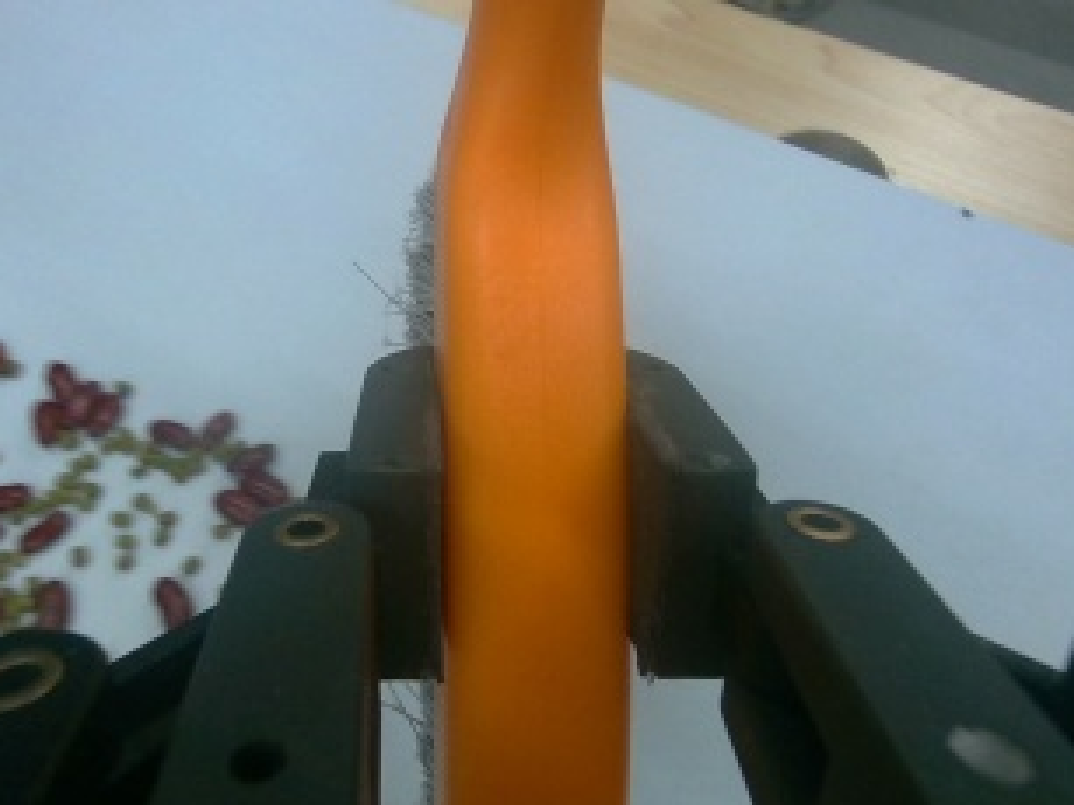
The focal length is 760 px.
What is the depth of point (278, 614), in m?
0.062
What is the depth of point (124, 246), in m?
0.266
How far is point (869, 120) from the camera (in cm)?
31.3
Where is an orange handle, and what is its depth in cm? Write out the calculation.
Position in the image: (530, 701)
Edges: (446, 420), (624, 420)
Span in the image = 624 - 446 = 178 px
Real span ≈ 1.9 cm
Distance from the camera = focal length * real span / span in the image = 760 * 1.9 / 178 = 8.1 cm
